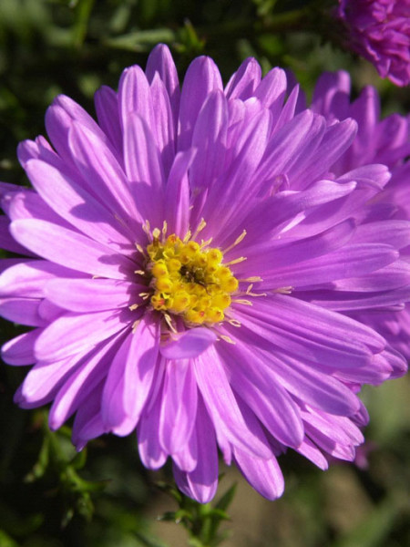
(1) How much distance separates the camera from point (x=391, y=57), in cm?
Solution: 9.5 cm
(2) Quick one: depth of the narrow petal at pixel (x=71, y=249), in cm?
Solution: 7.8 cm
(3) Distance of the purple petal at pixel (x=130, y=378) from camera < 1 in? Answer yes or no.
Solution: No
